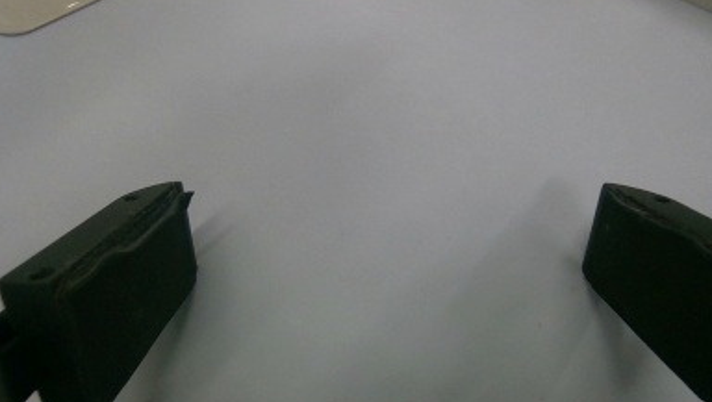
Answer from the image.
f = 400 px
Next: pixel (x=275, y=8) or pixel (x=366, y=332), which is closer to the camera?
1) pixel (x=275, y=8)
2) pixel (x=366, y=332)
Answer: 2
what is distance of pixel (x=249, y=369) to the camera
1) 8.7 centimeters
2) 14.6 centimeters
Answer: 1
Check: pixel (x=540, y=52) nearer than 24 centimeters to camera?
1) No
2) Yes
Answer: 2
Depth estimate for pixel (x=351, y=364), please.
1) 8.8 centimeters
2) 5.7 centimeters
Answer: 1
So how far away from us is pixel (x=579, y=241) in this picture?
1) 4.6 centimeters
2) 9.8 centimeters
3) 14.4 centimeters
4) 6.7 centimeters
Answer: 2
